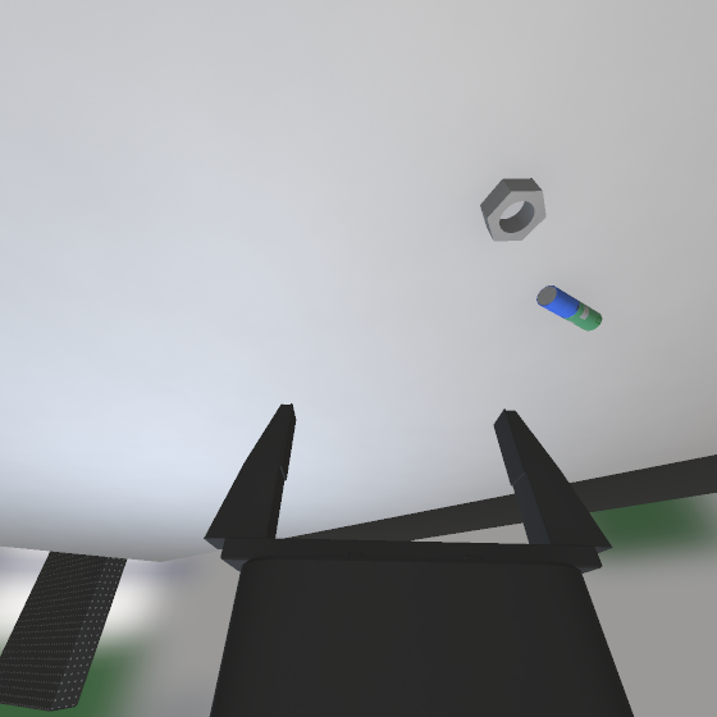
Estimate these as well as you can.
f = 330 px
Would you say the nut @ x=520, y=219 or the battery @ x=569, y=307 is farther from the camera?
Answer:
My answer is the battery.
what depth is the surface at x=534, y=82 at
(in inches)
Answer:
Roughly 5.2 in.
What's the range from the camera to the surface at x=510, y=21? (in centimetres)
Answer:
Roughly 11.9 cm from the viewpoint.
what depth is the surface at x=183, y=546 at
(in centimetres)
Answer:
The camera is 84.1 cm from the surface at x=183, y=546.
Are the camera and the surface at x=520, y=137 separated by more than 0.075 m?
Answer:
yes
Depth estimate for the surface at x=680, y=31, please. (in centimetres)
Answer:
It's 12.3 cm away.
